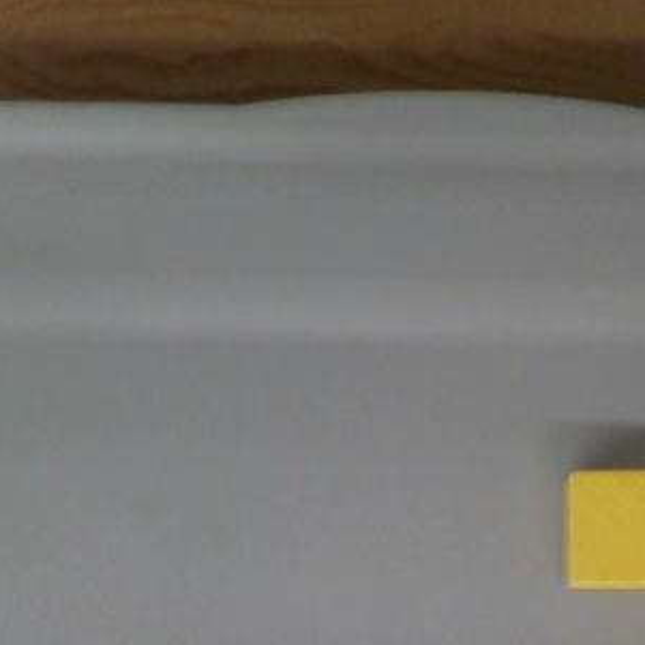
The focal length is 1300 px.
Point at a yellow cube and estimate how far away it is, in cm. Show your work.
Position in the image: (626, 513)
Opposite edges: (626, 470), (626, 588)
Size in the image = 588 - 470 = 118 px
Physical size ≈ 4.4 cm
Depth = focal length · physical size / size in the image = 1300 · 4.4 / 118 = 48.5 cm
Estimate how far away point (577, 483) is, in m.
0.48
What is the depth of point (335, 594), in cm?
52.2
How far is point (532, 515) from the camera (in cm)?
52.7
